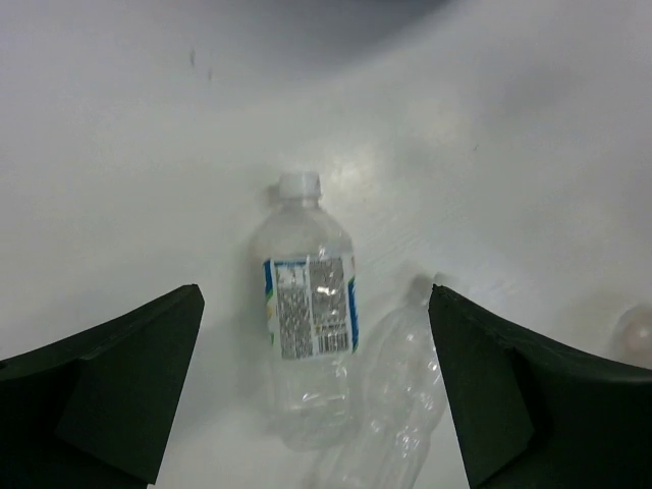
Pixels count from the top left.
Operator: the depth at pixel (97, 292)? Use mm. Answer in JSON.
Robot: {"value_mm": 300}
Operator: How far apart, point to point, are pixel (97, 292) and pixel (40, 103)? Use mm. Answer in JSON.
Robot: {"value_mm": 144}
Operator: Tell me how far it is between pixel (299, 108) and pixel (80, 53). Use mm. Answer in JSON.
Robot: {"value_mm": 165}
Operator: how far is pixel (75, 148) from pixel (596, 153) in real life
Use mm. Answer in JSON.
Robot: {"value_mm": 453}
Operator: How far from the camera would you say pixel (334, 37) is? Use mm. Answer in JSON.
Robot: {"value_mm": 328}
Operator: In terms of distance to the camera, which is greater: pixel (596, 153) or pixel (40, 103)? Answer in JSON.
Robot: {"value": "pixel (596, 153)"}
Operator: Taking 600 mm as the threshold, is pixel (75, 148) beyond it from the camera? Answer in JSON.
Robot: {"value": false}
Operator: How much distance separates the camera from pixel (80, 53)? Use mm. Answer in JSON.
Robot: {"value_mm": 293}
